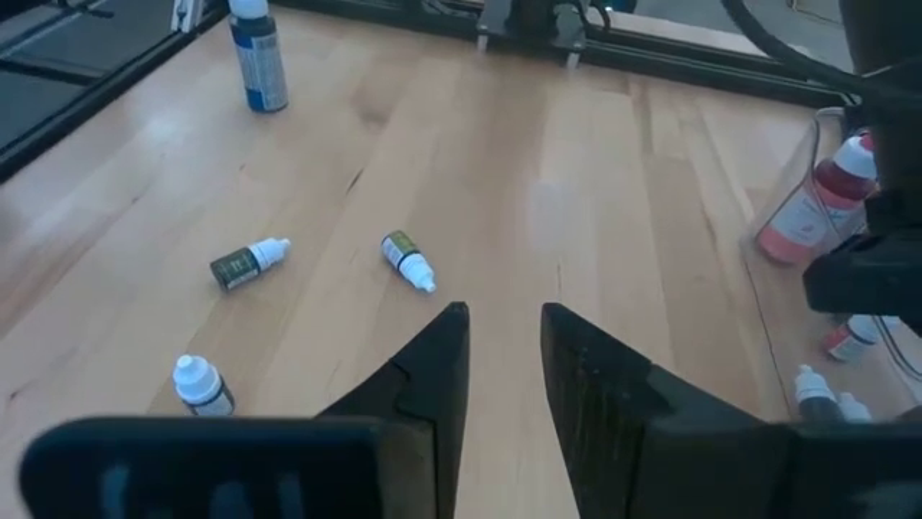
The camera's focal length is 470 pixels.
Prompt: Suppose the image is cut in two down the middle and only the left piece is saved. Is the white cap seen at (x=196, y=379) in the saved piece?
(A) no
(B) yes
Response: B

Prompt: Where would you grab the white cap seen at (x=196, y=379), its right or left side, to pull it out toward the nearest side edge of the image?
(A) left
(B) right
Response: A

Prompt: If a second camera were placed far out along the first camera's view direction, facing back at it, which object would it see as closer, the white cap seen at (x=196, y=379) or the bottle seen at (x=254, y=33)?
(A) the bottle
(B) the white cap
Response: A

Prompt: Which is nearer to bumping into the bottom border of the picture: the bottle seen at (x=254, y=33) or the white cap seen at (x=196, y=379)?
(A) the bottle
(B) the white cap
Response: B

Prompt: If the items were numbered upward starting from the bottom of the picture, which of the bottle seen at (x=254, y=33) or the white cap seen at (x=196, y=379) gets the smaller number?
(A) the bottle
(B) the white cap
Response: B

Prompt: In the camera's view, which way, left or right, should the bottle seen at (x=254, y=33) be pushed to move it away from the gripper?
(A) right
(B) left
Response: B

